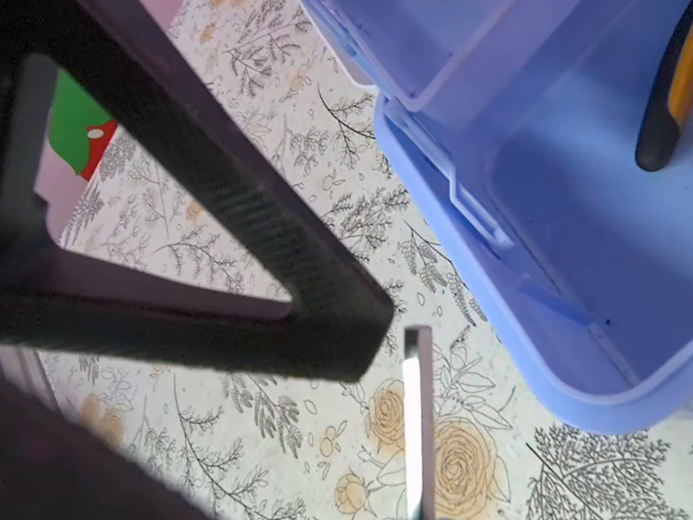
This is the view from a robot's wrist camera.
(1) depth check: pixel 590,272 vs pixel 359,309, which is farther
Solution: pixel 590,272
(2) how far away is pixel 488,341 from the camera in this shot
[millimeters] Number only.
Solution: 243
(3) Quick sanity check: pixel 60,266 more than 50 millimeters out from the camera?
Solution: Yes
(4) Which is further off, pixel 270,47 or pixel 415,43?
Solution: pixel 270,47
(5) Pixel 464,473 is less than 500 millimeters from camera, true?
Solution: Yes
